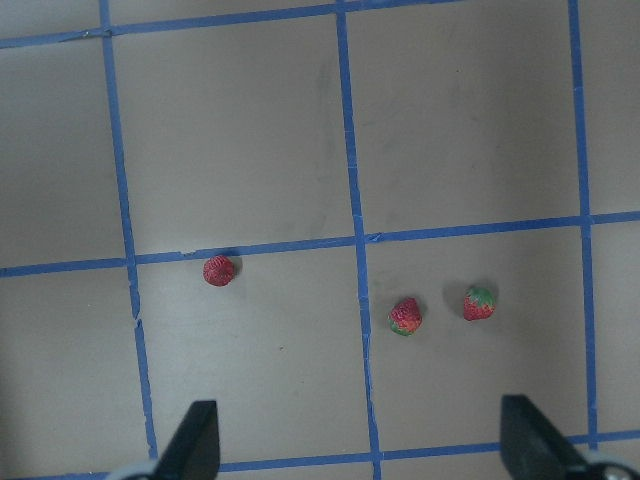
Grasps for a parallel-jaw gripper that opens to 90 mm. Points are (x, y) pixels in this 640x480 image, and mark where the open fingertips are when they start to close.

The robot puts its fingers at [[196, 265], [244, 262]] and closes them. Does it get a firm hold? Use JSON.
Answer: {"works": true}

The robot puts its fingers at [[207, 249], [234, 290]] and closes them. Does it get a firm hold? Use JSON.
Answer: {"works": true}

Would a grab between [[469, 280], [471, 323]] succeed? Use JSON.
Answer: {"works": true}

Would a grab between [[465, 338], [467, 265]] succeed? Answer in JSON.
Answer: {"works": true}

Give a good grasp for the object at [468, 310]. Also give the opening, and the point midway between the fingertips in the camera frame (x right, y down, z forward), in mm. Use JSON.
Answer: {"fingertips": [[458, 325], [489, 280]], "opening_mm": 58, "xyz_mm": [160, 64, 486]}

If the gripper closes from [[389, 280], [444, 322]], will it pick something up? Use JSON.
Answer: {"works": false, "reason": "slips"}

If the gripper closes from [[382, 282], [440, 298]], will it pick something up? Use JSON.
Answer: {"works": false, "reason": "misses"}

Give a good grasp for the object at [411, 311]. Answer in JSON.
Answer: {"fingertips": [[388, 297], [419, 331]]}

